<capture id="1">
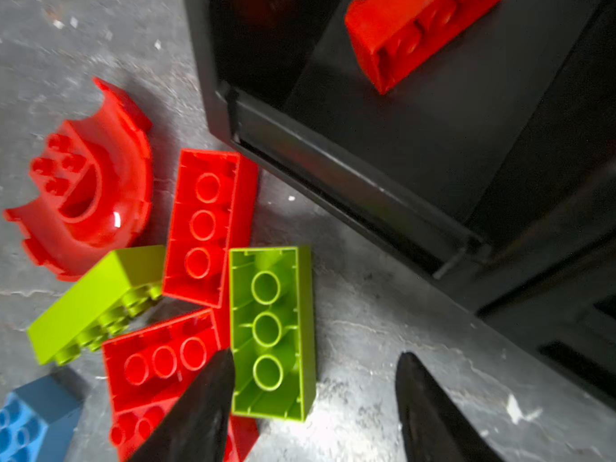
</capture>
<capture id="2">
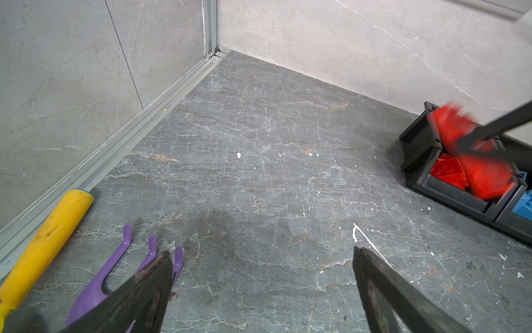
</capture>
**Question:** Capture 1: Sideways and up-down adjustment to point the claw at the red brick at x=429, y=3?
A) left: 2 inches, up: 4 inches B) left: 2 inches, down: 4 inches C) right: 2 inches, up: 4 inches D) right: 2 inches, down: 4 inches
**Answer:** C)

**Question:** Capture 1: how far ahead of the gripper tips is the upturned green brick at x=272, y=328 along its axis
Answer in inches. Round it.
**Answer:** 1 inch.

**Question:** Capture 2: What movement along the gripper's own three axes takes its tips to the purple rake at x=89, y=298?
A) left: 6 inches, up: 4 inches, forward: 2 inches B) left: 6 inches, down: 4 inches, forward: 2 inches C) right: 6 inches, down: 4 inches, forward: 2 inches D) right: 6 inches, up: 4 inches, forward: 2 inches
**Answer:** B)

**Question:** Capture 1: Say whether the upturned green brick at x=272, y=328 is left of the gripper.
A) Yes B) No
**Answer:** A)

